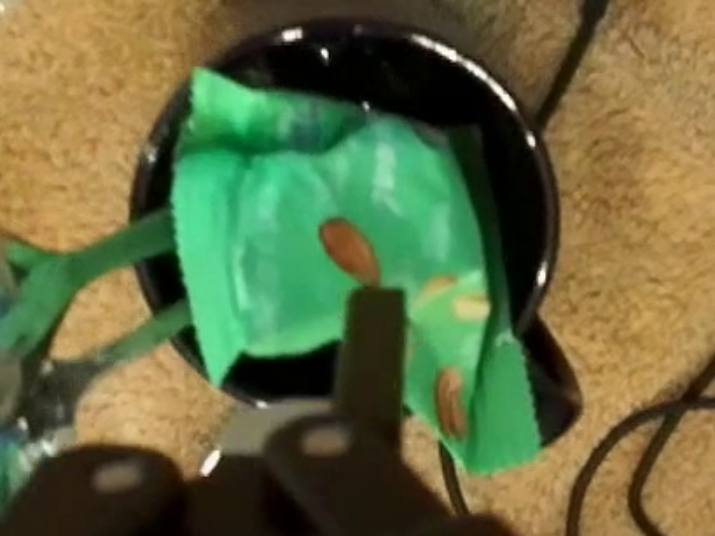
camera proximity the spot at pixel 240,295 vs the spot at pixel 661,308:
The spot at pixel 240,295
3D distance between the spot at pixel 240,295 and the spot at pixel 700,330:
18.6 cm
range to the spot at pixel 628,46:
32.5 cm
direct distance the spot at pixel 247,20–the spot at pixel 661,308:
14.9 cm
